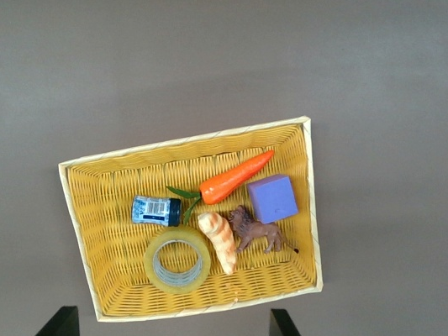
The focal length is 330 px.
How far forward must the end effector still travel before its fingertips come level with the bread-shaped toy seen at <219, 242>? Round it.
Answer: Around 37 centimetres to go.
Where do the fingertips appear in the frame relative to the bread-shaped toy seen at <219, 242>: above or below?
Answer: The fingertips appear below the bread-shaped toy seen at <219, 242> in the frame.
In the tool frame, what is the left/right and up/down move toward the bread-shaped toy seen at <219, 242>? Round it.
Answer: You'd move 5 centimetres right and 6 centimetres down.
